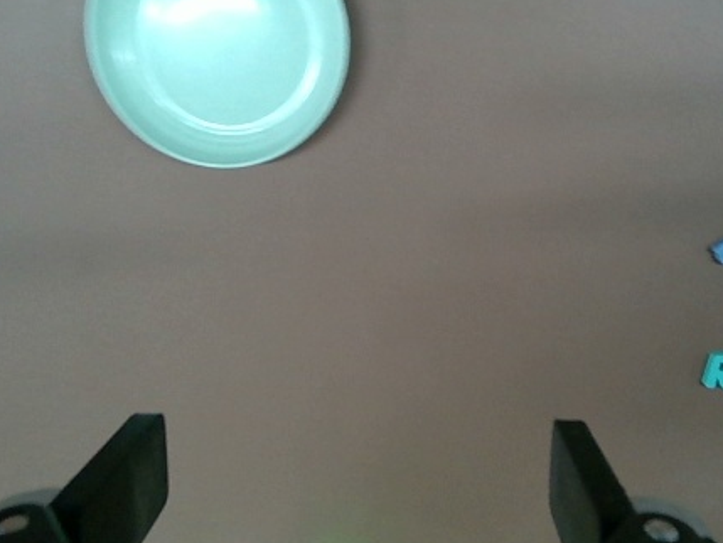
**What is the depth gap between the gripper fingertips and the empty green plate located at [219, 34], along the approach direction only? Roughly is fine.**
37 centimeters.

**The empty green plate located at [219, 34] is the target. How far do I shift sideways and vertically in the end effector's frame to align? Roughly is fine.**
Left: 13 centimeters / up: 17 centimeters.

